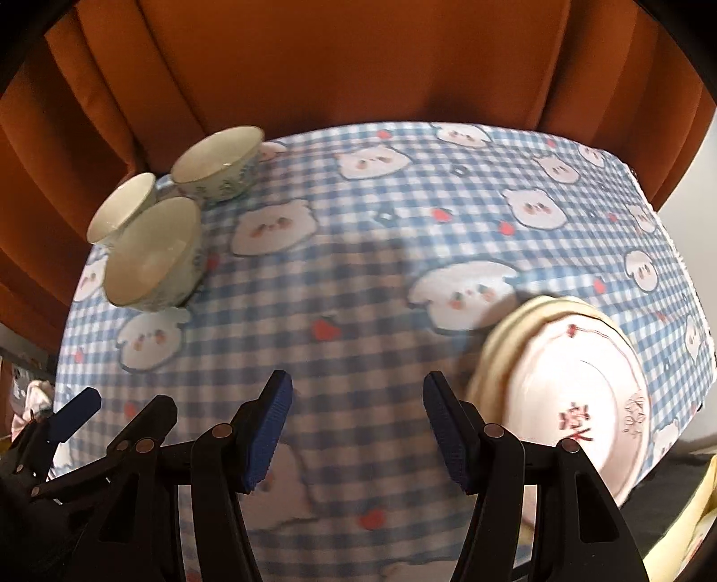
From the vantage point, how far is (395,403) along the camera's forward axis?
0.202 meters

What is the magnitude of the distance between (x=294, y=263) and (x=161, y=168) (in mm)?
361

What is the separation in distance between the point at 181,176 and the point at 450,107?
16.82 inches

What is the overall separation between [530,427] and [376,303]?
16.4cm

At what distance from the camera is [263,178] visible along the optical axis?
1.089 ft

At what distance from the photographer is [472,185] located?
311 mm

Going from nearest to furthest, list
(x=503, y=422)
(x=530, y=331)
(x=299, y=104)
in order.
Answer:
(x=503, y=422)
(x=530, y=331)
(x=299, y=104)

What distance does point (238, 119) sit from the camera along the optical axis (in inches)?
12.97

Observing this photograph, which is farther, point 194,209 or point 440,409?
point 194,209

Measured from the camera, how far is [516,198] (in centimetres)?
30.1

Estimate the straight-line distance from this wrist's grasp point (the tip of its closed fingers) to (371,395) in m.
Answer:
0.083

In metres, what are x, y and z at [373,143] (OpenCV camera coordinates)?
(0.025, -0.244, 0.359)

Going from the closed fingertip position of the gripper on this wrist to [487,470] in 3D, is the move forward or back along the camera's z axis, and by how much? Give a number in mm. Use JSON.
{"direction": "back", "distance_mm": 68}

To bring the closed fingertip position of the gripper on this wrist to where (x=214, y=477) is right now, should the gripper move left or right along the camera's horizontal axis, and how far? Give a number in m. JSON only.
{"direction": "left", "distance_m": 0.038}

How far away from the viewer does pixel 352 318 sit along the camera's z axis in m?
0.235

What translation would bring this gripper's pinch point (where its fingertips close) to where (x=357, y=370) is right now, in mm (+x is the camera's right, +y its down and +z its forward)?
(0, 14, 85)

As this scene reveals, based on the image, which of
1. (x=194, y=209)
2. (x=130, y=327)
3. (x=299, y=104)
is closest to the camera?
(x=194, y=209)

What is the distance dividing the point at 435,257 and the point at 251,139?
26.8 cm

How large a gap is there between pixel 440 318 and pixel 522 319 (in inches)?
2.84

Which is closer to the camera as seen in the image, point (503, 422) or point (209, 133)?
point (503, 422)

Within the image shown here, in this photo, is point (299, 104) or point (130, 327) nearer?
point (130, 327)

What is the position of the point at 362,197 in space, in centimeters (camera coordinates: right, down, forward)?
(0.7, -12.6, 30.2)

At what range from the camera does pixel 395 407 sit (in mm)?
200

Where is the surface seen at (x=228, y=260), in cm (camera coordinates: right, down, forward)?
(-13.7, -5.0, 27.1)

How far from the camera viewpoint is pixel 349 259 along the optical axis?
261 millimetres

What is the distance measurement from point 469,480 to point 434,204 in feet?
0.955

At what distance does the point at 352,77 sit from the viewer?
30.2 centimetres
